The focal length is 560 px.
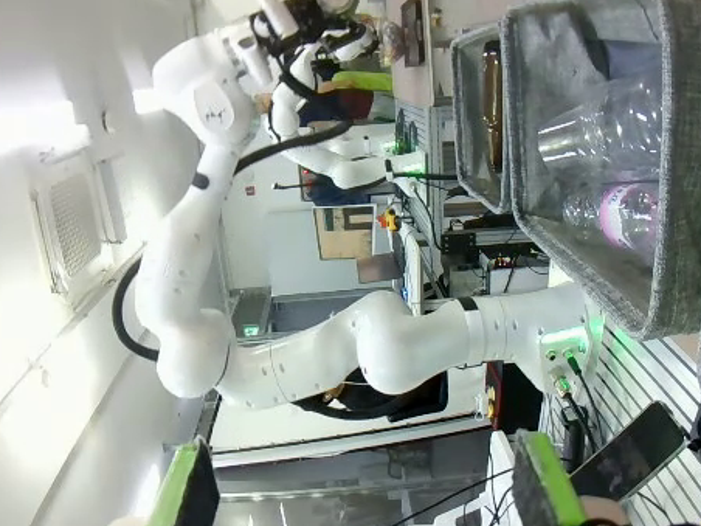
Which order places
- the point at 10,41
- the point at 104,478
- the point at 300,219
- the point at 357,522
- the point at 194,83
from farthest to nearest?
the point at 300,219, the point at 357,522, the point at 104,478, the point at 10,41, the point at 194,83

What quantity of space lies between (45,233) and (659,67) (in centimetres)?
264.5

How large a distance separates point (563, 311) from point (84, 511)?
254.3cm

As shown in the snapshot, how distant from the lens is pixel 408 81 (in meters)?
2.408

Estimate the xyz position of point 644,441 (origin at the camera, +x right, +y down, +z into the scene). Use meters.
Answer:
(0.334, 0.197, 0.552)

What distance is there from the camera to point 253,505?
3.358 metres

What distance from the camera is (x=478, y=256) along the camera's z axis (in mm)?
2441

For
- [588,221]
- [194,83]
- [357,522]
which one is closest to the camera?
[588,221]

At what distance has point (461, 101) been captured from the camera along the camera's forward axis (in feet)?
2.784

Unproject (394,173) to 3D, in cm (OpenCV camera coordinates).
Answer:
(17.2, -35.2, 216.8)

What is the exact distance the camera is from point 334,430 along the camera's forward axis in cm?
327.1

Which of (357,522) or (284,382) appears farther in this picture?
(357,522)

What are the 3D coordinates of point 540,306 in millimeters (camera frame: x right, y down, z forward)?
(317, 70, 899)

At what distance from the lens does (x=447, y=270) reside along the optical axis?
2.475m

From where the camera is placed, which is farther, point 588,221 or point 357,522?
point 357,522

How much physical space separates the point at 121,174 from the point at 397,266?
73.95 inches

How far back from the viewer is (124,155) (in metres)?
3.456

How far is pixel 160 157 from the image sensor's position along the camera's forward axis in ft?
13.543

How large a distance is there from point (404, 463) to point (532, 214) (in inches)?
122.40

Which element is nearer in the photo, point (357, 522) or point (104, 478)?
point (104, 478)

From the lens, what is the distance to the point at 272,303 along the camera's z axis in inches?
187.77

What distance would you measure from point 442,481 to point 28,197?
113.30 inches

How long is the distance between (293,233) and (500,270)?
7.956ft
